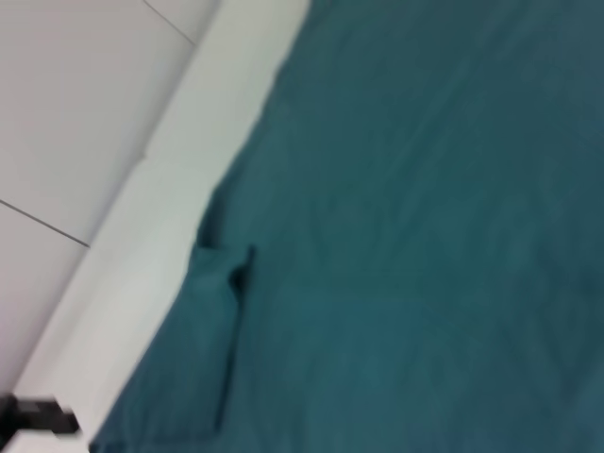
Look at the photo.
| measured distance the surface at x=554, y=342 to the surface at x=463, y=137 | 18 centimetres |
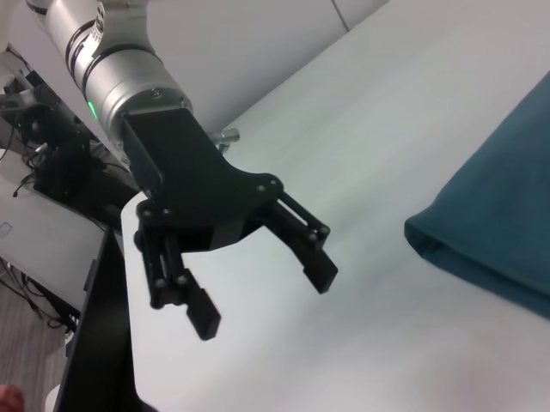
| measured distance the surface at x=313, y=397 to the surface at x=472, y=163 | 22 centimetres |
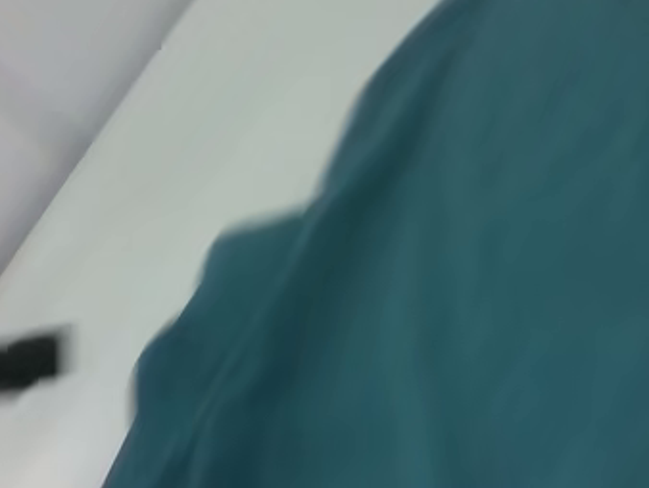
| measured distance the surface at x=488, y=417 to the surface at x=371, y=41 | 28 centimetres |
